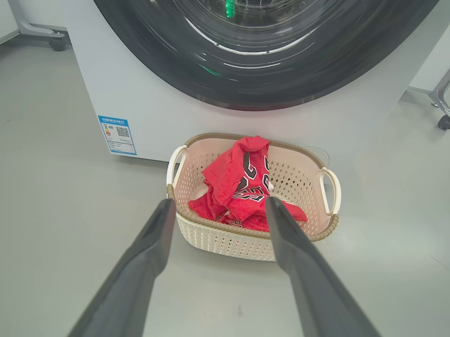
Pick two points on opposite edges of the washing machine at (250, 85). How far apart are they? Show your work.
Physical size ≈ 55.1 cm
Edge pixels: (86, 85), (408, 85)
Apparent size = 408 - 86 = 322 px
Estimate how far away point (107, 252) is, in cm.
41.4
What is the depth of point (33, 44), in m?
0.877
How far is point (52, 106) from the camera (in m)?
0.652
